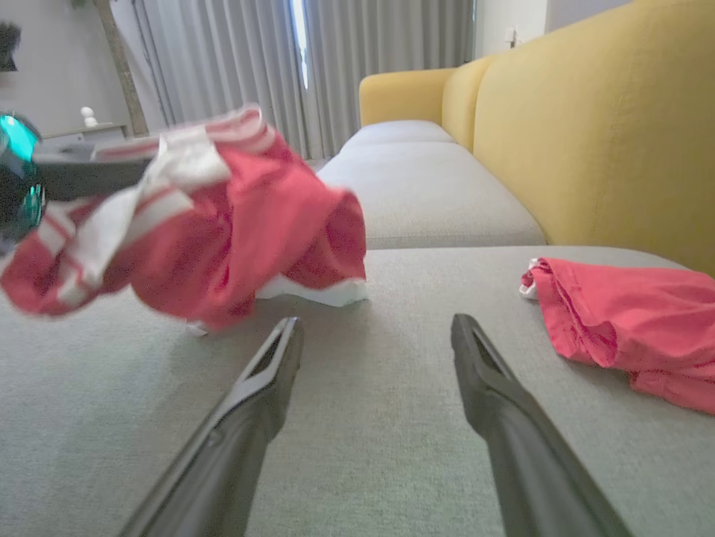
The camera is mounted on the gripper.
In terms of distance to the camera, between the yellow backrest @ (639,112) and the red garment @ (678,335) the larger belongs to the yellow backrest.
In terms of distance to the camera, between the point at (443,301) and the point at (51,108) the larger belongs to the point at (51,108).
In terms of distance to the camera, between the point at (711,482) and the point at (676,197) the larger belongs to the point at (676,197).
